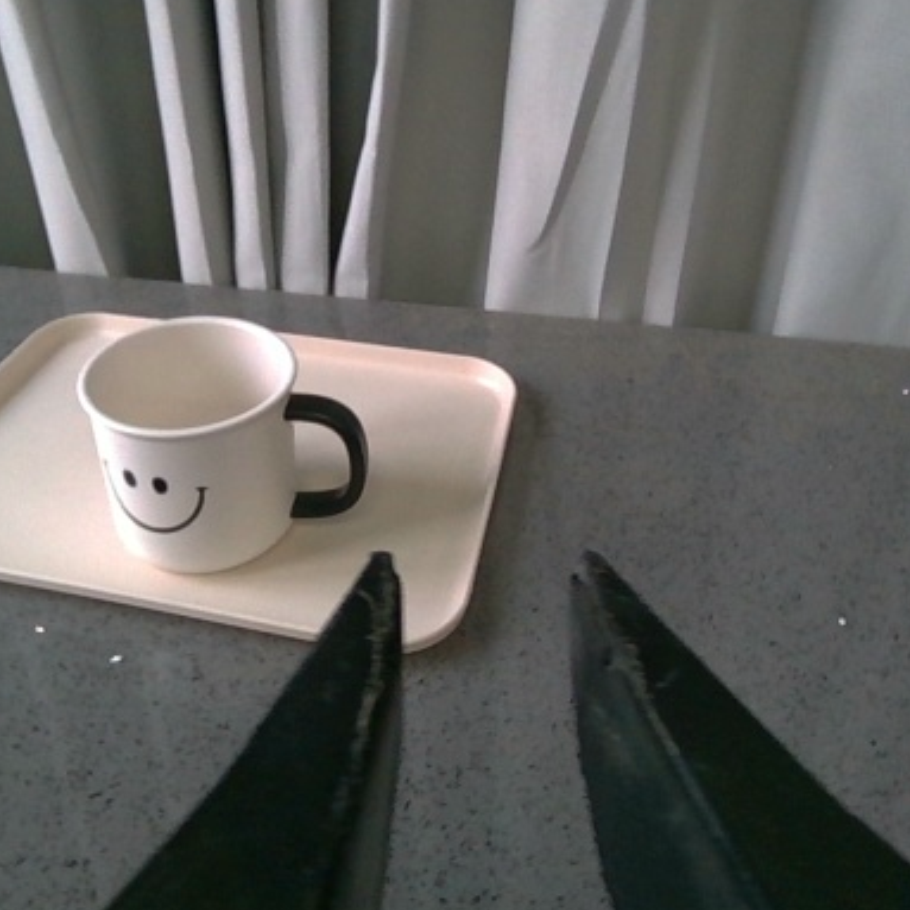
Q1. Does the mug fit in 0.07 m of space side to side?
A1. no

